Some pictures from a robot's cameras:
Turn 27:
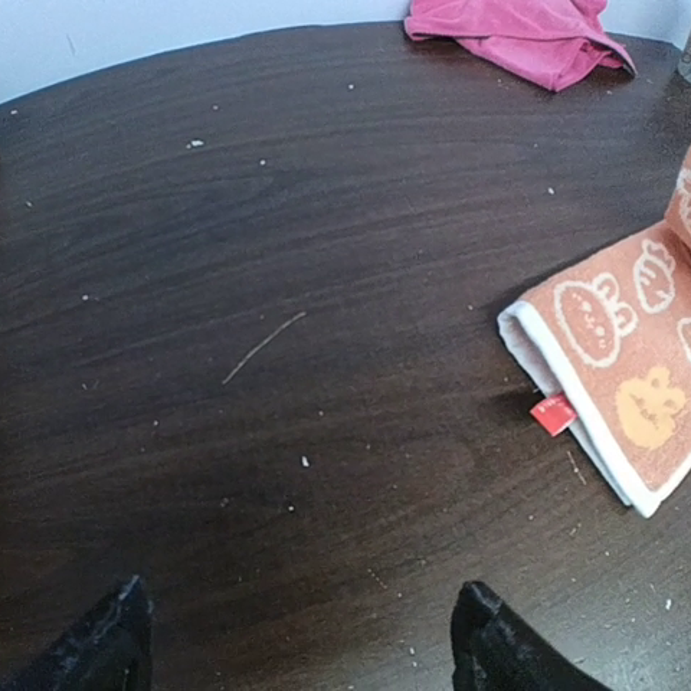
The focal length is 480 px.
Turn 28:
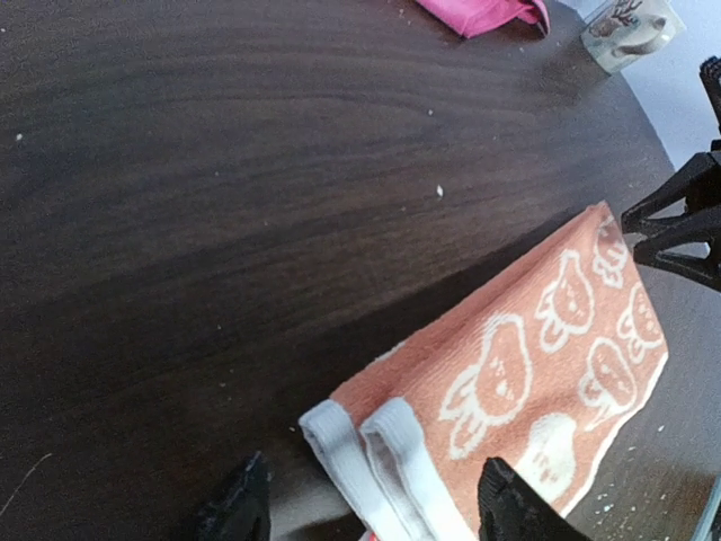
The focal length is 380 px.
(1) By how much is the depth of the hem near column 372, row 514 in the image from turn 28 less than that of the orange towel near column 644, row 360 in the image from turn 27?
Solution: 11 centimeters.
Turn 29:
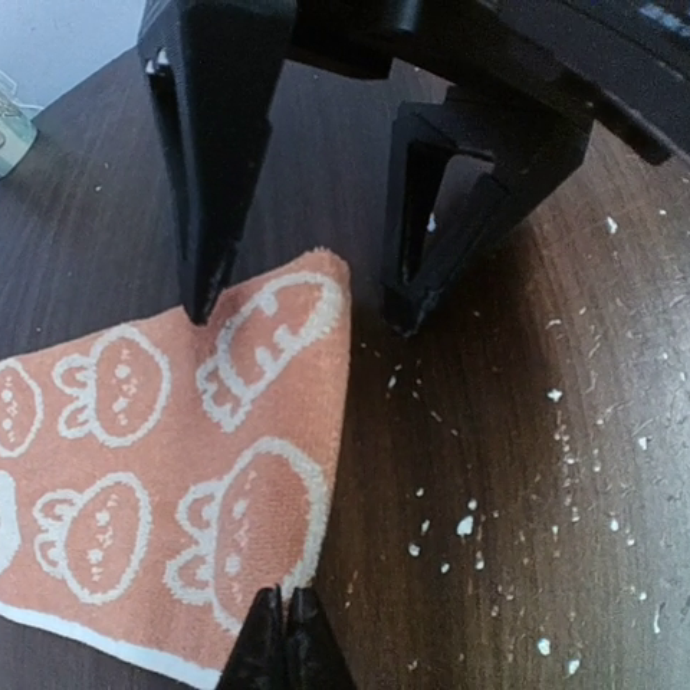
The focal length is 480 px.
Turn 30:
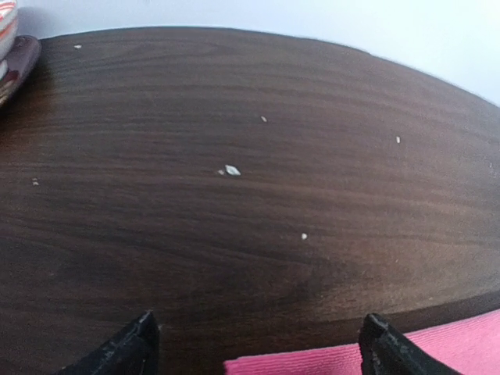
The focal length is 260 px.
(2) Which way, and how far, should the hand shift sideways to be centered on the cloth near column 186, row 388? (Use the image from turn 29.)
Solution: Left 4 centimeters.
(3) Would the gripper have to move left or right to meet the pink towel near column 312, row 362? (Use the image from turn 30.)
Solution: Right.
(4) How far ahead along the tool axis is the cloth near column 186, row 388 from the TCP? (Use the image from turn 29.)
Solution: 9 centimeters.
